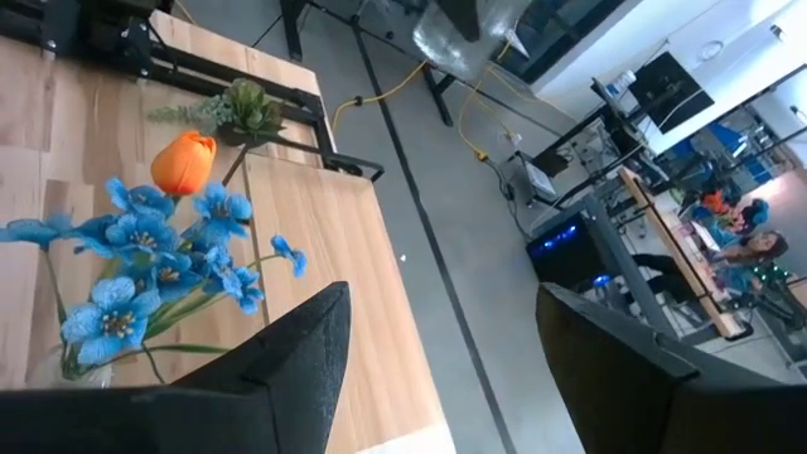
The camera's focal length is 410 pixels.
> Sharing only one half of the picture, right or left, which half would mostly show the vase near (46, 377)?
Left.
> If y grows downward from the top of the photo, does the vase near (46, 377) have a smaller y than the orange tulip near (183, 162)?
No.
